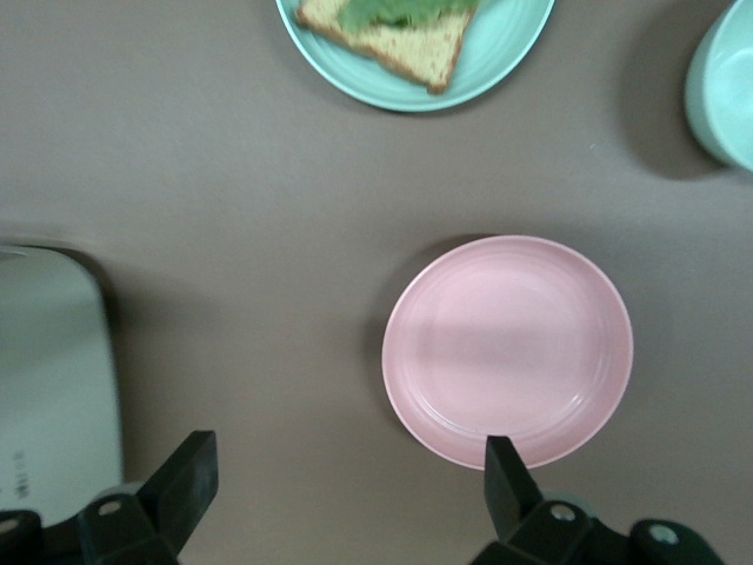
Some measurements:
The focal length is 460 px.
If you faced the camera, which of your ears, right or left, would be nearer to the green bowl @ (722, 41)?
A) right
B) left
B
Suppose two grippers wait at opposite side edges of the image. Which one, right or left, has the longer reach to the green bowl @ (722, 41)?
A) left
B) right
A
Say someone nudges the plate @ (508, 338) straight away from the middle of the picture. Would it slide right or left?
A) right
B) left
A
If the centre marker had to be moved to sit on the plate @ (508, 338), should the marker go right or left?
A) left
B) right
B
